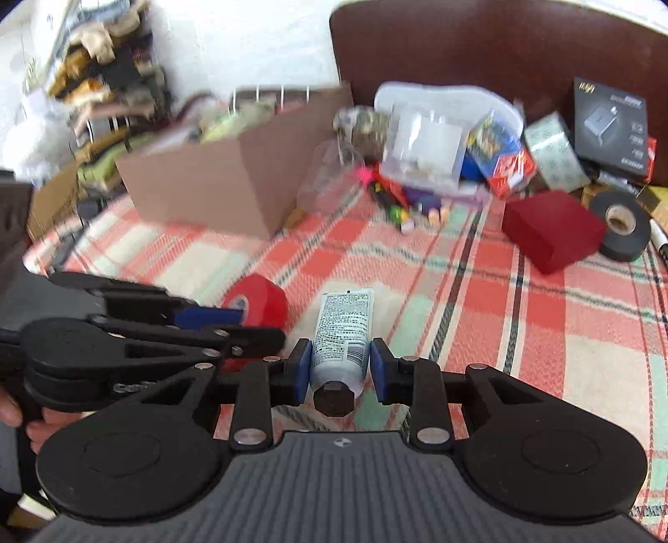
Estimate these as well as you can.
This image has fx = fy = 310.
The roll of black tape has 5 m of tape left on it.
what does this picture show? A black two-jaw gripper closing around a small tube on a checked cloth, with household clutter behind it.
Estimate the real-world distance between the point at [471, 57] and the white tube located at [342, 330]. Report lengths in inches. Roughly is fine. 15 in
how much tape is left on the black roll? 5 m
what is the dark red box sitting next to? It's next to a roll of black tape.
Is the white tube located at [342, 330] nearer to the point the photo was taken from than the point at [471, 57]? yes
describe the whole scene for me A black gripper is in the foreground over a bed or similar surface covered with a plaid cloth, with a second gripper and part of a hand at the left. Assorted small items such as tape rolls, boxes and plastic containers are spread toward the back, near a brown box. A pile of folded fabric or clothes is stacked in the back left corner.
